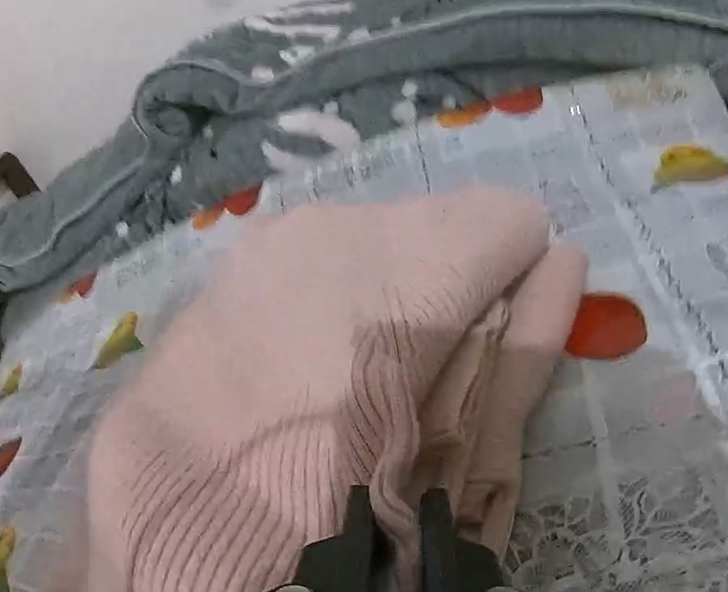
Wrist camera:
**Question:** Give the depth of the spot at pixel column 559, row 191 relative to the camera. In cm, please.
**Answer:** about 29.8 centimeters

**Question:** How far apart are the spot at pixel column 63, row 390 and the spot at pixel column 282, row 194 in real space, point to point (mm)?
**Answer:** about 282 millimeters

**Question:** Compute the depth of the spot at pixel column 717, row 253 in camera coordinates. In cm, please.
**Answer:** about 18.7 centimeters

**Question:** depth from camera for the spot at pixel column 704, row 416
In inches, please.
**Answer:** about 5.0 inches

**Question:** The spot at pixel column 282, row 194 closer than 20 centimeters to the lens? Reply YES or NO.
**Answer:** NO

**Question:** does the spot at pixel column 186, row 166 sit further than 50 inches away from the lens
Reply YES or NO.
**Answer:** NO

